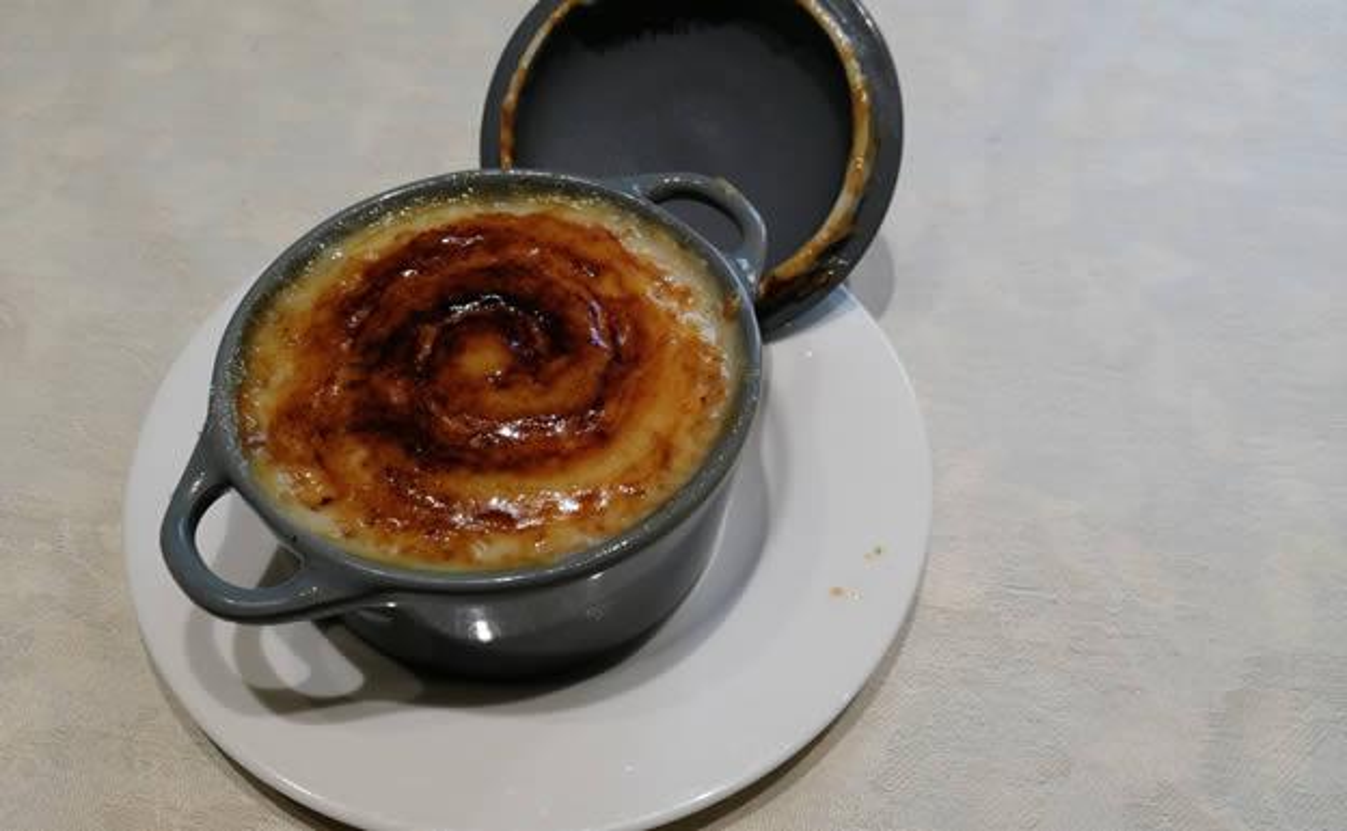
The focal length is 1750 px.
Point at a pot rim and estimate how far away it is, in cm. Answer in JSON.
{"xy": [475, 579], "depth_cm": 31.1}
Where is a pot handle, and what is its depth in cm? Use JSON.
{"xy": [223, 592], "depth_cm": 31.0}
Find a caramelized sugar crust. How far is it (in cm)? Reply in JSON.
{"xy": [488, 383], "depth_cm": 35.1}
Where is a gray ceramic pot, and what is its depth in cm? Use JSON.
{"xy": [506, 598], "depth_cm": 31.5}
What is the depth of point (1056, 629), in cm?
37.4
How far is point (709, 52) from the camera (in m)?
0.420
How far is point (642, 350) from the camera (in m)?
0.356
